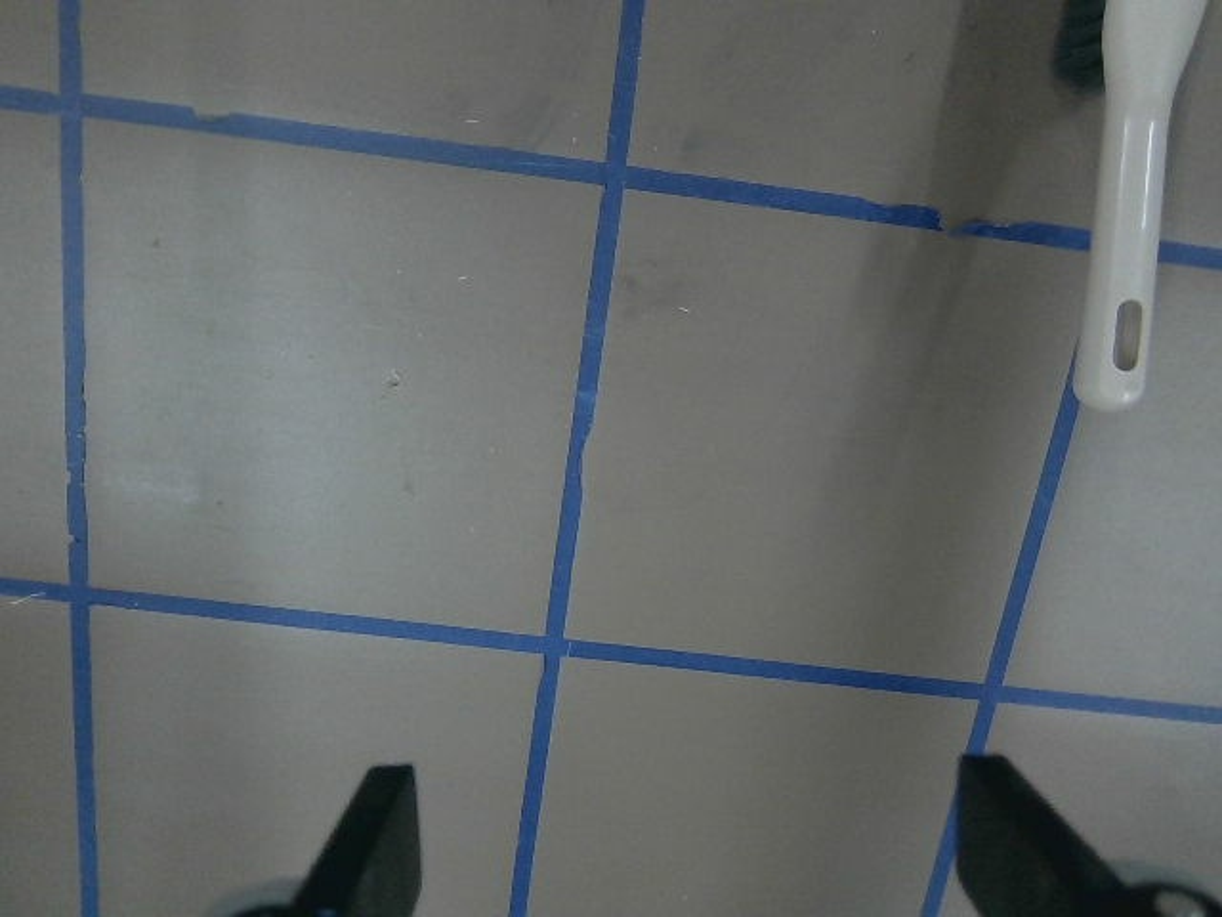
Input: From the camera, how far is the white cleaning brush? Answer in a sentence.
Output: That's 340 mm.
